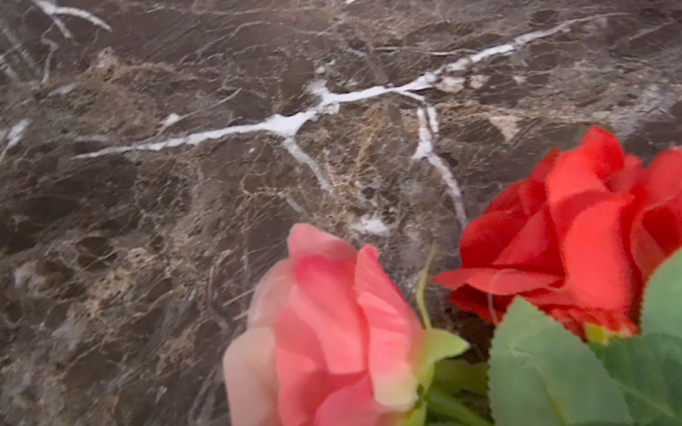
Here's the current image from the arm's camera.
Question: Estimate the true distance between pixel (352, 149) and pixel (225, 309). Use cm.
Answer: 8.5cm

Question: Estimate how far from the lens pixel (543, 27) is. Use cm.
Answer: 24.5cm

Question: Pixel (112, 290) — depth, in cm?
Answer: 19.3cm

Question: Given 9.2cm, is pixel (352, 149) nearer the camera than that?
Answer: No

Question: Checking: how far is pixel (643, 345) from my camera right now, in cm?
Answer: 12.8cm

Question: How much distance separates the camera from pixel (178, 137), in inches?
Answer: 9.1in

